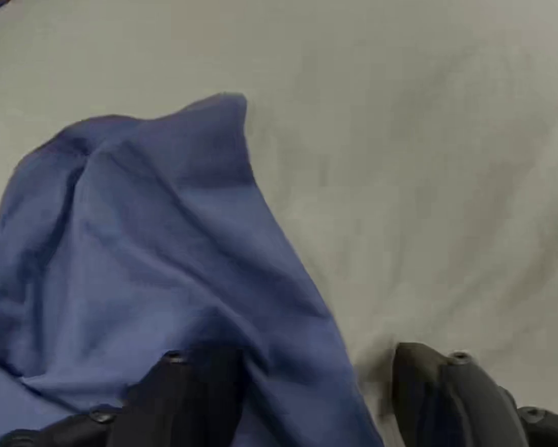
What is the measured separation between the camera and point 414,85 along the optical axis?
15.5 cm

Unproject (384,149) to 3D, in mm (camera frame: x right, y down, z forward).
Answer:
(53, -37, 136)

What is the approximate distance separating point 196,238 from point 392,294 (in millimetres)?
121

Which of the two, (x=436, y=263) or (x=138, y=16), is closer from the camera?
(x=436, y=263)

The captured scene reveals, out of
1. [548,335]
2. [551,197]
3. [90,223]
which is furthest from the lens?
[90,223]

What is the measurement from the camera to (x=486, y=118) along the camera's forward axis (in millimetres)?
142

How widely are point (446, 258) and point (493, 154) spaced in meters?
0.077

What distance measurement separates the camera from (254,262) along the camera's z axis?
168mm

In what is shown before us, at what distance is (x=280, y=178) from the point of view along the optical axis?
136mm

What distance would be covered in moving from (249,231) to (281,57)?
0.377 feet

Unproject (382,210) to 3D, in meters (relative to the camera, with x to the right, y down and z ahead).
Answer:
(0.046, -0.006, 0.123)

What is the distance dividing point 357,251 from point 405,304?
32 millimetres

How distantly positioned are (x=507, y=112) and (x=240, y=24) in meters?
0.209

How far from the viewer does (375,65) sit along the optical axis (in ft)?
0.536

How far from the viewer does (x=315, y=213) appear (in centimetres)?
12.8

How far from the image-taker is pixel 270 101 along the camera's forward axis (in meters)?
0.154

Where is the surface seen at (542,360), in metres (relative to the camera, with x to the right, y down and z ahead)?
(0.120, 0.066, 0.086)

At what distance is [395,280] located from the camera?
0.116m

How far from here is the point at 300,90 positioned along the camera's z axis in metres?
0.156

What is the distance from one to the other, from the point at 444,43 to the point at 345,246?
18.9 cm

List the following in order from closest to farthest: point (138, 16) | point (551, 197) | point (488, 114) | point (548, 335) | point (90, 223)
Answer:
1. point (548, 335)
2. point (551, 197)
3. point (488, 114)
4. point (90, 223)
5. point (138, 16)

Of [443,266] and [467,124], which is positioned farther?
[467,124]

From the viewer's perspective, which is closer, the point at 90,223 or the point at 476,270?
the point at 476,270
